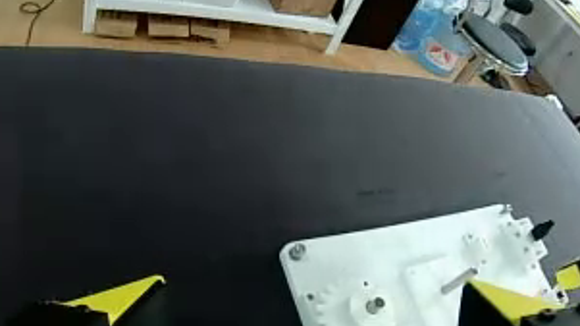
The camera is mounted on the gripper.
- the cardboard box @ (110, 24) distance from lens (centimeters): 132
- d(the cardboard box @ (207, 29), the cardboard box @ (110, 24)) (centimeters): 38
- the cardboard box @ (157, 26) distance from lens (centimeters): 143
